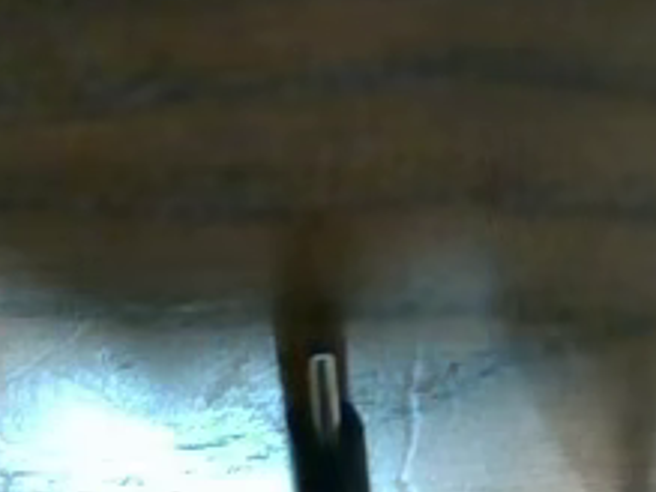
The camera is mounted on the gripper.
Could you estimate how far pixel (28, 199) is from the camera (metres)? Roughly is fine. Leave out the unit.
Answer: 0.08
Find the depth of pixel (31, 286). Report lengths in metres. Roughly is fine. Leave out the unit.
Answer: 0.08
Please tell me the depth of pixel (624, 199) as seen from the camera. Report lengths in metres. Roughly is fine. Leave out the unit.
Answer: 0.09
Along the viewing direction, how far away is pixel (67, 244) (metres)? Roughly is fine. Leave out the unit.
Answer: 0.08
